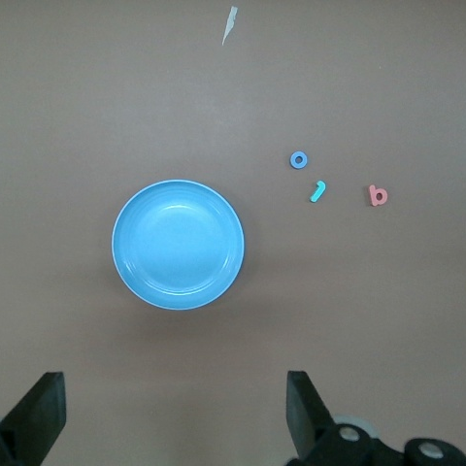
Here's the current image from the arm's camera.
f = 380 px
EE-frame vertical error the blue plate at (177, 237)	up 25 mm
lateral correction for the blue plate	left
